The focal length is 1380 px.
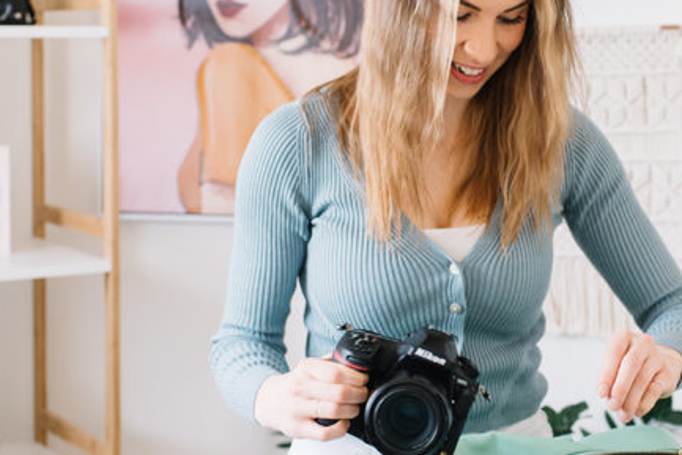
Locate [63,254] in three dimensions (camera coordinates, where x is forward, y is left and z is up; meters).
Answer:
(2.32, 0.45, -0.05)

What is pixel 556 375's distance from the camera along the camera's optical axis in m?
2.37

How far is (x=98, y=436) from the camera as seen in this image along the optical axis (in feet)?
8.30

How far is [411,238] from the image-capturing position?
149 cm

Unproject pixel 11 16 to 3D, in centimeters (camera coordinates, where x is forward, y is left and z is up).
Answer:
(224, 51, 33)

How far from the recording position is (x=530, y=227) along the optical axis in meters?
1.54

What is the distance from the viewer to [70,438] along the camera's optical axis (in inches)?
95.9

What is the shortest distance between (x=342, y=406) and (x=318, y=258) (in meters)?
0.27

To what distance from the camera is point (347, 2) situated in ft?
7.86

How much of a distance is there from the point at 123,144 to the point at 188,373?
424mm

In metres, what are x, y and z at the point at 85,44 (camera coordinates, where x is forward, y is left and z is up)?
(2.51, 0.44, 0.32)

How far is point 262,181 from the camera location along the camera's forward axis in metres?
1.52

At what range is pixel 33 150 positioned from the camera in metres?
2.51

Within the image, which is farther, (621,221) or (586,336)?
(586,336)

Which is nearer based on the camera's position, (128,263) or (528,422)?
(528,422)

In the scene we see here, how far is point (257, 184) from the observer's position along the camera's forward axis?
152 centimetres

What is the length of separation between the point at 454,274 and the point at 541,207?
14 cm

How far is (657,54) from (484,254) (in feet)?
3.02

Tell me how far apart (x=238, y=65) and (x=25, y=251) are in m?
0.48

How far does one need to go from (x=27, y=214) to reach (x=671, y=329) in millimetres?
1414
